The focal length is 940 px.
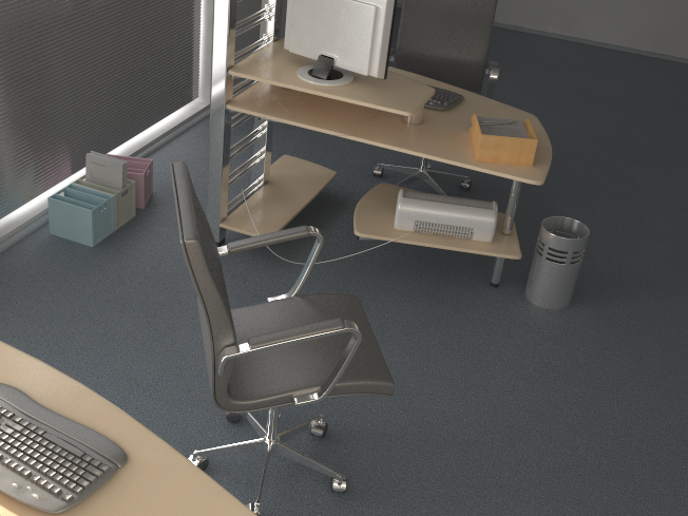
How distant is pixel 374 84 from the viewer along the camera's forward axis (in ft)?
13.1

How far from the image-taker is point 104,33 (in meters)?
4.67

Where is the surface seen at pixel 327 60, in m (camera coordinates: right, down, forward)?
(-0.07, -0.84, 3.97)

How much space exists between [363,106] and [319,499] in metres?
1.85

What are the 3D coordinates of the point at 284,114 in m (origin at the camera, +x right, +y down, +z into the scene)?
(-0.26, -0.62, 4.03)

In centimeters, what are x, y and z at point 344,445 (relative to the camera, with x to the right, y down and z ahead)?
(0, 67, 335)

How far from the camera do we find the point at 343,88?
155 inches

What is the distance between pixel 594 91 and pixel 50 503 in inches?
227

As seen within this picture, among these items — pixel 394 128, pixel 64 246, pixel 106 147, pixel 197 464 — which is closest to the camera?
pixel 197 464

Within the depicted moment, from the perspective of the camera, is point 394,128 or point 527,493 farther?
point 394,128

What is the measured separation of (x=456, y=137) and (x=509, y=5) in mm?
4424

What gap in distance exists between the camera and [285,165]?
4.98m

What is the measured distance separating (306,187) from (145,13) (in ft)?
4.30

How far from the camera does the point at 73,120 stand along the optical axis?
15.1 ft

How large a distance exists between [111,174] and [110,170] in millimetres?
21

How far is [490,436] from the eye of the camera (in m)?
3.49

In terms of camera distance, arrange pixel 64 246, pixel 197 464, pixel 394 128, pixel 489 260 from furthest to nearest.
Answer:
1. pixel 489 260
2. pixel 64 246
3. pixel 394 128
4. pixel 197 464

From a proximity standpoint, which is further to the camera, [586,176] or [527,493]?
[586,176]

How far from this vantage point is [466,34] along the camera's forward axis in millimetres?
4963

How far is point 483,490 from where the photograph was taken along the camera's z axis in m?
3.24

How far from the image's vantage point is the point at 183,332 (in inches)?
150

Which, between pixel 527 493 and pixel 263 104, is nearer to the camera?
pixel 527 493

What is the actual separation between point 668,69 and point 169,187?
175 inches
